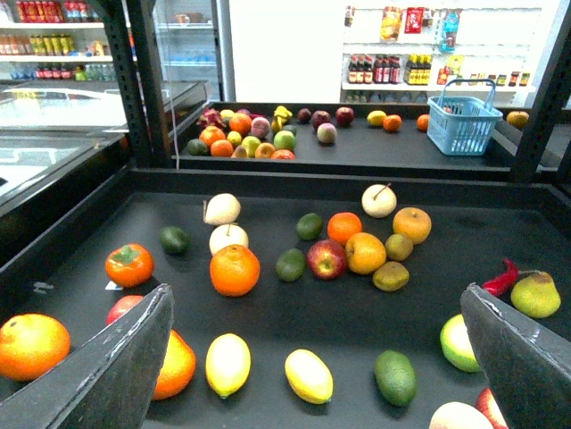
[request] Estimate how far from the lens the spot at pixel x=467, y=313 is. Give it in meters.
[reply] 0.101 m
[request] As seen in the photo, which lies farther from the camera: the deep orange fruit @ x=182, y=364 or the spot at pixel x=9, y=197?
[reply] The spot at pixel x=9, y=197
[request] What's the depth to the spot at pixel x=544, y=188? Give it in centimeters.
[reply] 96.6 cm
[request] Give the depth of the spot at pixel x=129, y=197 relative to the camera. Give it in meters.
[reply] 1.052 m
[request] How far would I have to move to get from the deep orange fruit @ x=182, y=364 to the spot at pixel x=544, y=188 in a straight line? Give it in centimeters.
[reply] 101.6 cm
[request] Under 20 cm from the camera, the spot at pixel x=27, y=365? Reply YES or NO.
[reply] NO
